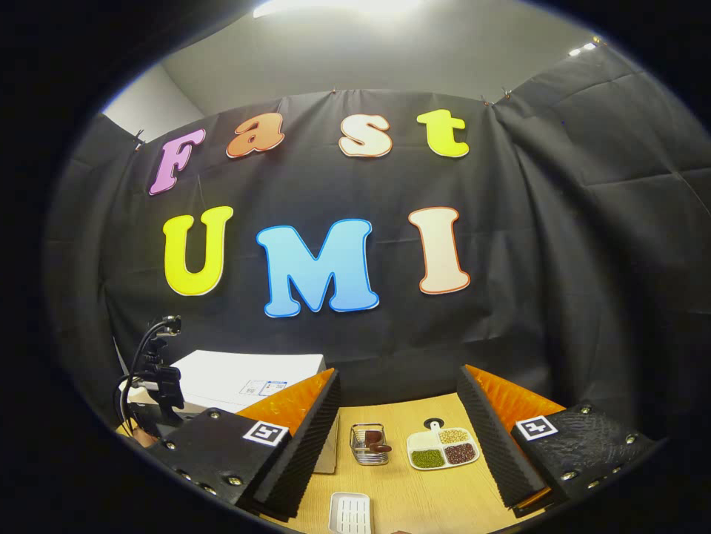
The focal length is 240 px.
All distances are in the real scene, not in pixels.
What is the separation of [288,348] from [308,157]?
682mm

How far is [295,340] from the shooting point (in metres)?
0.66

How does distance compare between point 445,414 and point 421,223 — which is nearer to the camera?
point 445,414

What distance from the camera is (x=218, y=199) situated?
679 mm

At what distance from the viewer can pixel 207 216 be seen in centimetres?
67.1

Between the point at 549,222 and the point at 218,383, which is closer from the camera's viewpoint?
the point at 218,383

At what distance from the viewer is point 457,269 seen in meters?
0.68

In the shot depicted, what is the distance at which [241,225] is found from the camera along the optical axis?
68.0cm

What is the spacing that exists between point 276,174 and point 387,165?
364 millimetres

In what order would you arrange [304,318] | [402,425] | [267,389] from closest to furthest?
[267,389] → [402,425] → [304,318]

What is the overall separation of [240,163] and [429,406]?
3.515ft

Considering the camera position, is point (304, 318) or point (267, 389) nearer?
point (267, 389)

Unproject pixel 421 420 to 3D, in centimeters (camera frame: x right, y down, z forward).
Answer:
(15.6, 46.7, 49.1)

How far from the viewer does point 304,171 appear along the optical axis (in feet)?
2.29

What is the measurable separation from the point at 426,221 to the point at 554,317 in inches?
21.48

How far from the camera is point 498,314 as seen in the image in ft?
2.13

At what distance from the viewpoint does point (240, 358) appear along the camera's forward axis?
21.45 inches

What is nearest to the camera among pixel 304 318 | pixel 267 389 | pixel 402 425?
pixel 267 389

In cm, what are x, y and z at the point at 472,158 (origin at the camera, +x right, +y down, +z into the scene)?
(41.0, -46.2, 71.4)

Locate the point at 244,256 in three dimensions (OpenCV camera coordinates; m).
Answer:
(-0.345, -0.036, 0.676)

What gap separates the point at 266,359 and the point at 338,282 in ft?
1.04

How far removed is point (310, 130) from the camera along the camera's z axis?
2.332 ft

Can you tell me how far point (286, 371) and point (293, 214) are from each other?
0.49 metres
